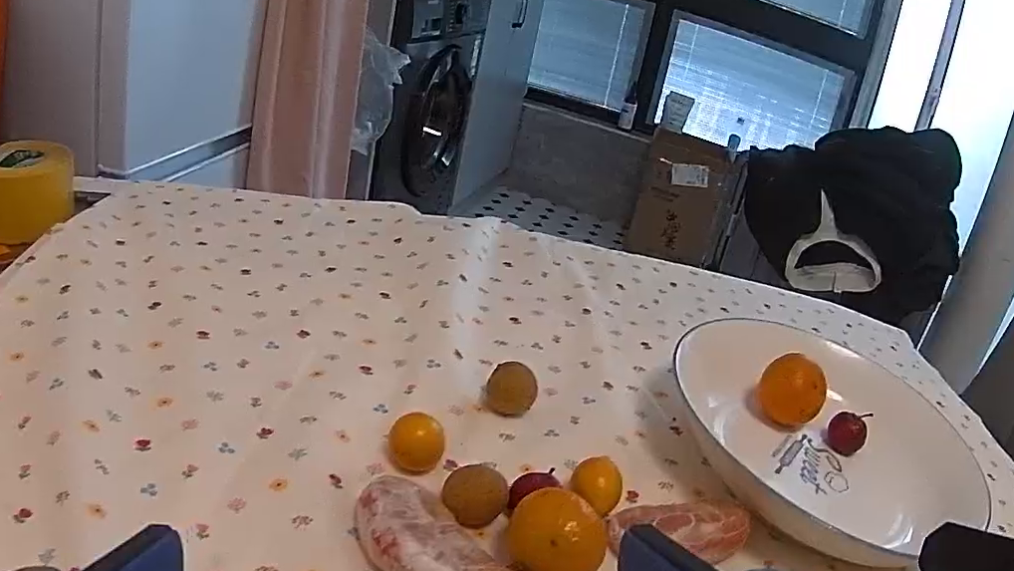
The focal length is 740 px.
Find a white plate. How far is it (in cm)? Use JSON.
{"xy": [868, 508], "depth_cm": 34.0}
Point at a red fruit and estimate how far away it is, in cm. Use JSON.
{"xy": [846, 431], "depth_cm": 37.6}
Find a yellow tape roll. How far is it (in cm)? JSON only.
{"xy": [21, 184], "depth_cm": 43.2}
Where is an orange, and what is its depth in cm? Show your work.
Location: (558, 535)
Edge pixels: (525, 570), (589, 505)
Span in the image = √((589 − 525)² + (570 − 505)²) = 91 px
Real span ≈ 3.4 cm
Distance from the camera = focal length × real span ÷ span in the image = 740 × 3.4 ÷ 91 = 27.6 cm
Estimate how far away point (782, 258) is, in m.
1.165
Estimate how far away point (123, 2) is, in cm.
82.9
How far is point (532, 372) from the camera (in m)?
0.373
